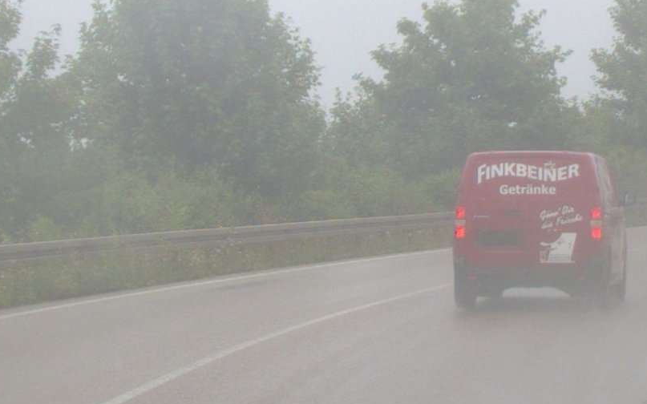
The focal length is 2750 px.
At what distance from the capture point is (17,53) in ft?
144

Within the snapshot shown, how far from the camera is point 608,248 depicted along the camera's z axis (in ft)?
104

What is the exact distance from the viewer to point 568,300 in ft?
104

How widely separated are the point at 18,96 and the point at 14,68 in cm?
44

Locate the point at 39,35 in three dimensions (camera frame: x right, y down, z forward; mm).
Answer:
(-4664, -2711, 45120)

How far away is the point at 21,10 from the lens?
4393 centimetres

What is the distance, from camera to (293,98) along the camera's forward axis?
57.1 m

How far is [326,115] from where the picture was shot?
187 ft

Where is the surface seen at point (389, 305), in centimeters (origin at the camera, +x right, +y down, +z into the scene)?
(80, 124, 3315)

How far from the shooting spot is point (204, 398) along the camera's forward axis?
1912 centimetres

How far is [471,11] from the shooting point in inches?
2996

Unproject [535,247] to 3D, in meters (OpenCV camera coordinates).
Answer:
(2.47, 0.53, 31.92)

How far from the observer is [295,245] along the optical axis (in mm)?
49678
